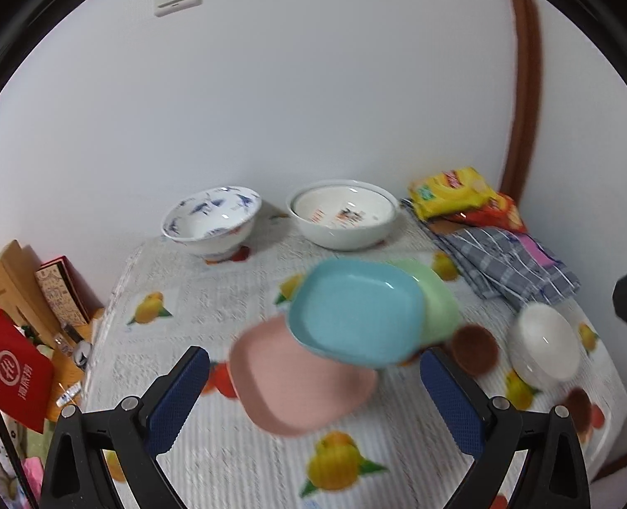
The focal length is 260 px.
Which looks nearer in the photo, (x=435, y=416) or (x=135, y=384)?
(x=435, y=416)

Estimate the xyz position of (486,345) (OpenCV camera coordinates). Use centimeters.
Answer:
(21.4, 10.7, 24.7)

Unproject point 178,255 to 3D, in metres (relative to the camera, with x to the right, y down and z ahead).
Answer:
(-0.260, -0.003, 0.443)

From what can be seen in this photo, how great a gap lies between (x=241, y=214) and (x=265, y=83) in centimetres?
26.1

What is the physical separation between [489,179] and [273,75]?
61.2 cm

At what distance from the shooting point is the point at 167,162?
1.414 ft

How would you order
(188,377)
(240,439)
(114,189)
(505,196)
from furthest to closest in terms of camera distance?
(505,196), (114,189), (240,439), (188,377)

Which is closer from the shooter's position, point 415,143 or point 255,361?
point 255,361

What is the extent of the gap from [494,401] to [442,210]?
47.2cm

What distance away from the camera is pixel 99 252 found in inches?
19.15

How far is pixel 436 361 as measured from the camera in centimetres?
9.1

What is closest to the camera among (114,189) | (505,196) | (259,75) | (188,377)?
(188,377)

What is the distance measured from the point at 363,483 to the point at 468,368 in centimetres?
17.1

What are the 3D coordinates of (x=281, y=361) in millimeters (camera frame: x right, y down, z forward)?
(-36, 121, 269)

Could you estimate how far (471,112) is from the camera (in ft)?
1.517

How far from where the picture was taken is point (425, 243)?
45.0 cm

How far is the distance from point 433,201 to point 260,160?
0.350m

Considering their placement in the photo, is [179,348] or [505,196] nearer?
[179,348]

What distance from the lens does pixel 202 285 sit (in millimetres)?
379

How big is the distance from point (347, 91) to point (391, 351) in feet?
1.499

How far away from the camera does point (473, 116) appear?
0.469 meters

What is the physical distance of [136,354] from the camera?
0.273 metres

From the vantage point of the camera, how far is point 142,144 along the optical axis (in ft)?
1.291
